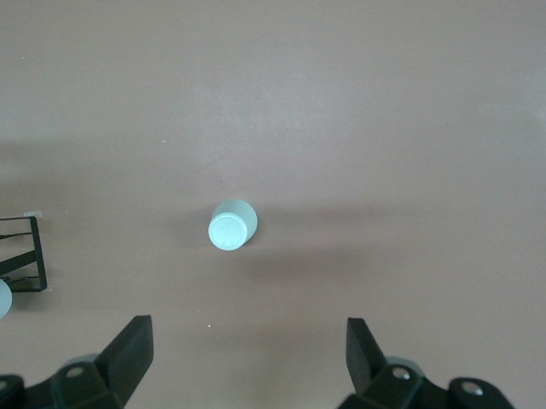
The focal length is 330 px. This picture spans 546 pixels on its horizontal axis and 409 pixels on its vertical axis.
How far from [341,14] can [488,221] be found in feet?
1.351

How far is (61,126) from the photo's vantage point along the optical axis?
53.6cm

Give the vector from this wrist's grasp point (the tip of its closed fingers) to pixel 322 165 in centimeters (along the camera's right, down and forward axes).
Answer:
(8.7, -12.5, 37.6)

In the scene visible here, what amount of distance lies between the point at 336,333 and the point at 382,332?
3.21 inches

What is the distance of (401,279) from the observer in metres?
0.566

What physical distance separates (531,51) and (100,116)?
688 millimetres

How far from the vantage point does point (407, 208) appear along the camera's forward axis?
21.56 inches

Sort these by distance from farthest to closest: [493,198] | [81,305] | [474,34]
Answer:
[81,305]
[493,198]
[474,34]

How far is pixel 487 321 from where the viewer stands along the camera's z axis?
0.575 meters

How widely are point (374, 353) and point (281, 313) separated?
482 millimetres

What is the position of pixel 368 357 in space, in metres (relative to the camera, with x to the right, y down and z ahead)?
(0.033, 0.053, 0.115)

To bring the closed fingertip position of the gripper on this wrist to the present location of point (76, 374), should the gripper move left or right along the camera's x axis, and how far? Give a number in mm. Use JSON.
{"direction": "left", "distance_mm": 52}

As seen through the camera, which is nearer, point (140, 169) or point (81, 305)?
point (140, 169)

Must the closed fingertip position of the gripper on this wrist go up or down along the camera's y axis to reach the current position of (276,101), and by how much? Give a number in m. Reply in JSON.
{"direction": "up", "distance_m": 0.226}

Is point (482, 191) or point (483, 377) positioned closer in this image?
point (482, 191)

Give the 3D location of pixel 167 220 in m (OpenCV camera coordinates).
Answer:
(-0.182, 0.024, 0.557)

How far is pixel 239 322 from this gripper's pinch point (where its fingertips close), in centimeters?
44.7

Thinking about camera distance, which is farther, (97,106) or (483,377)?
(483,377)

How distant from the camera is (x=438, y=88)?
518 mm

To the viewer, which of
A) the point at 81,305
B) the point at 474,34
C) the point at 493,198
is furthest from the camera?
the point at 81,305

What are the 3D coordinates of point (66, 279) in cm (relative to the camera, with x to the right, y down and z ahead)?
(-36.8, 12.9, 57.6)

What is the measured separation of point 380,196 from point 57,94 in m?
0.552

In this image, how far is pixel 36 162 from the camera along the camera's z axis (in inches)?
21.48

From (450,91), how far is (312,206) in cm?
28.4

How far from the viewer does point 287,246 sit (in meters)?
0.561

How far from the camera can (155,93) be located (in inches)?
20.71

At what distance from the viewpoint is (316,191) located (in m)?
0.546
